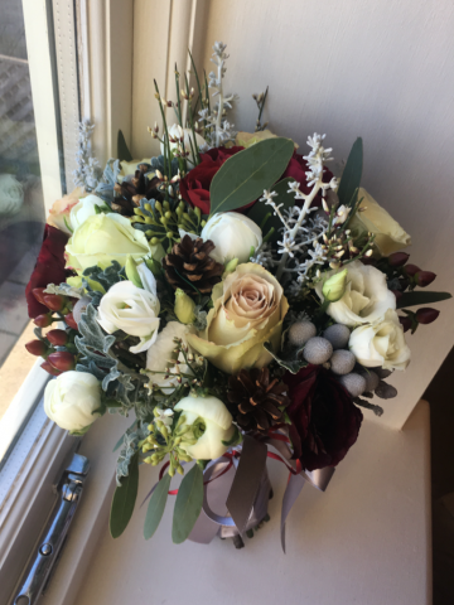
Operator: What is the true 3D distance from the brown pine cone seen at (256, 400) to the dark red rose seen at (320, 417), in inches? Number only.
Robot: 1.8
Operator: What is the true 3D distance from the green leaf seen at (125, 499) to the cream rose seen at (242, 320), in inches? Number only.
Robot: 6.4
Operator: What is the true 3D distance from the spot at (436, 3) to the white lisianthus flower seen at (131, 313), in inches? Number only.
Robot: 12.0
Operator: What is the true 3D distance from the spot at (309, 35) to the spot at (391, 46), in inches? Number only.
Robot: 2.4
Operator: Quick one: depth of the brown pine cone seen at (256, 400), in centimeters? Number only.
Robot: 31.0
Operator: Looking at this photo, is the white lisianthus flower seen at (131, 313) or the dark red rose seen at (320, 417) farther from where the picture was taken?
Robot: dark red rose
